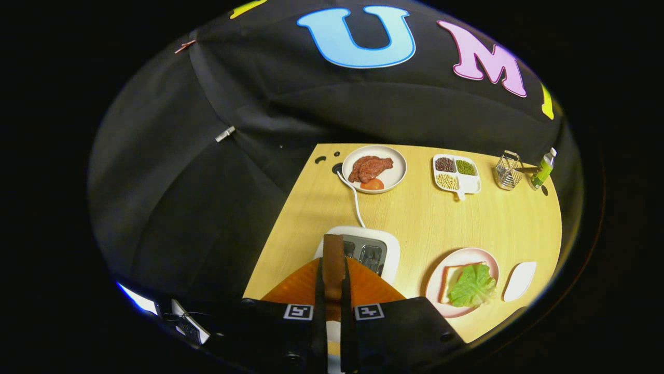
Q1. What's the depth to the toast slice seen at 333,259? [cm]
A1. 11.7 cm.

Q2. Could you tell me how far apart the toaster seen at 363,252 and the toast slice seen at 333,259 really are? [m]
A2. Roughly 0.120 m.

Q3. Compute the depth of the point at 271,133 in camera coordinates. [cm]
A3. About 68.5 cm.

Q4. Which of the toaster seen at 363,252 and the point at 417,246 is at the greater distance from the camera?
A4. That's the point at 417,246.

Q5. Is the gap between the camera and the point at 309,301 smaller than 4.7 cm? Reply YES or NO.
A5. NO

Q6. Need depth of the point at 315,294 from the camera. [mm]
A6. It's about 84 mm away.

